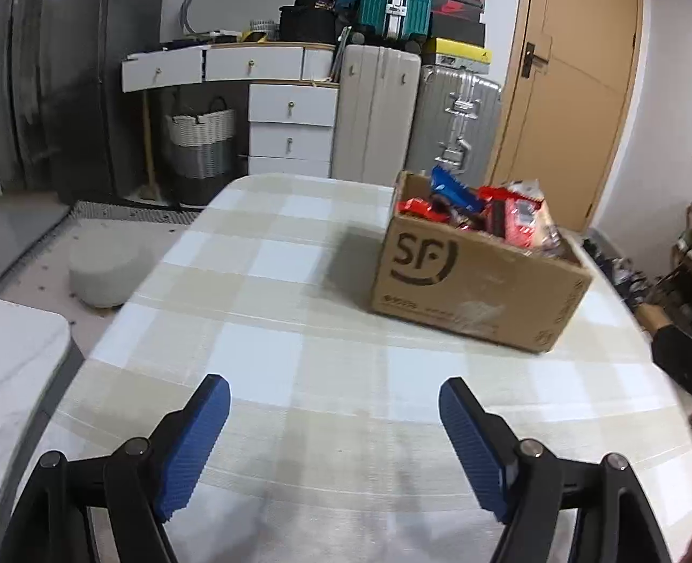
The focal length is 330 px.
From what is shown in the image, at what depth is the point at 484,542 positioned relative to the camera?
15.0cm

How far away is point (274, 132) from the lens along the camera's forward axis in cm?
119.3

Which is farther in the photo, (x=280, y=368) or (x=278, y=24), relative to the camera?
(x=278, y=24)

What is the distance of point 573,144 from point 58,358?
2.463 meters

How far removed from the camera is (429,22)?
39.80 inches

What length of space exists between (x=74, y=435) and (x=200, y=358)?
0.125 m

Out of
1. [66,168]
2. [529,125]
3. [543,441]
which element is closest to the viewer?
[543,441]

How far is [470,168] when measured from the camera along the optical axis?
1242 mm

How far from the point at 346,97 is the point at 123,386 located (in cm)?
120.1

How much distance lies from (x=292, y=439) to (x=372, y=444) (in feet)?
0.180

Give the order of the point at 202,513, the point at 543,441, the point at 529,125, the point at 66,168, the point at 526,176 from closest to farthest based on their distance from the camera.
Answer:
1. the point at 202,513
2. the point at 543,441
3. the point at 66,168
4. the point at 529,125
5. the point at 526,176

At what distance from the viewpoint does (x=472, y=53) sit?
1075 mm

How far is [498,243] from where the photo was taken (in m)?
0.242

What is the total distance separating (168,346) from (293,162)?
1.171 m

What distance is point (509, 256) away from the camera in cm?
24.1

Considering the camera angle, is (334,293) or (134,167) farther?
(134,167)

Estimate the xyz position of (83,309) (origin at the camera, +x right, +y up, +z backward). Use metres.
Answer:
(-0.804, -0.080, -0.774)

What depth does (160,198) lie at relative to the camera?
1.385 m

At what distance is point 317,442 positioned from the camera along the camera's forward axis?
0.203 metres

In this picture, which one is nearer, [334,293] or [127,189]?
[334,293]

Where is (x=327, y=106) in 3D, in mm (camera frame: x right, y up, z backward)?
(-65, 665, -1127)

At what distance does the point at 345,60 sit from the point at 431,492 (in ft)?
4.169

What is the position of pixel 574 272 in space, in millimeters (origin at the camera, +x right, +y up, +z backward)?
(196, 9, -233)
